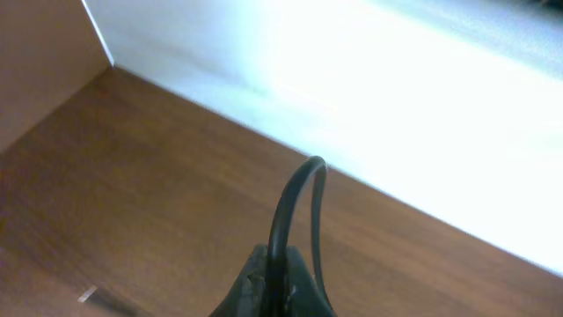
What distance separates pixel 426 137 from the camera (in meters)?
0.474

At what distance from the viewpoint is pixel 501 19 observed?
33.4 cm

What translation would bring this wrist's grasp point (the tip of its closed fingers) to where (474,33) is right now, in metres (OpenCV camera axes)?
(0.229, -0.182, 0.240)

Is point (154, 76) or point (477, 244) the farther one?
point (154, 76)

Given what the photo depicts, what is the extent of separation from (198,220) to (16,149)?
390mm

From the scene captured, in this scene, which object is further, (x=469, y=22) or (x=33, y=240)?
(x=33, y=240)

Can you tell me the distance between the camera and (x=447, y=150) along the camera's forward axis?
476 mm

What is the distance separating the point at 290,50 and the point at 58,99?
528 millimetres

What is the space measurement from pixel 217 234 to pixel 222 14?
38.3cm

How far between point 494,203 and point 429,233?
136 mm

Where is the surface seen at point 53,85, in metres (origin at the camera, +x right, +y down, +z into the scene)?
(-0.481, -0.154, 0.593)

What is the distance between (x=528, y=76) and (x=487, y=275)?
426mm

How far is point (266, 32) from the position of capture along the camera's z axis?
0.451 m

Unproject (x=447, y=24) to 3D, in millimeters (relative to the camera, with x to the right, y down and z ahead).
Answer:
(198, -162, 339)

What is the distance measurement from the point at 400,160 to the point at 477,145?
5.09 inches

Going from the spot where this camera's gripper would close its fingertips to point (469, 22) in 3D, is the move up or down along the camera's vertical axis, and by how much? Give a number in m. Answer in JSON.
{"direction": "up", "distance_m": 0.195}

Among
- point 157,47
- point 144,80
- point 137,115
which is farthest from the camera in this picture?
point 144,80

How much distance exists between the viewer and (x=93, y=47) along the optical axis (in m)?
0.646

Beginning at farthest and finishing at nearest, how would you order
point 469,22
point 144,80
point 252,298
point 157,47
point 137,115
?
point 144,80 > point 137,115 > point 157,47 > point 469,22 > point 252,298

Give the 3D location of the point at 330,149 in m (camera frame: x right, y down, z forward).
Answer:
(0.102, -0.021, 0.607)

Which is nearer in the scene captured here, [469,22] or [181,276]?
[469,22]

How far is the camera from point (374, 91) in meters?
0.449

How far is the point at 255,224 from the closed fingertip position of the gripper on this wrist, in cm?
47.1

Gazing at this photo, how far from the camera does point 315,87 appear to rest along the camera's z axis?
0.494m

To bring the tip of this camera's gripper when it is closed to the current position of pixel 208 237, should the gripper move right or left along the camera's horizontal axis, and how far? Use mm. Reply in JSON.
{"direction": "left", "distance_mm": 135}

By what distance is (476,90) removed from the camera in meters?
0.378

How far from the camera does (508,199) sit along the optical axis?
1.636 feet
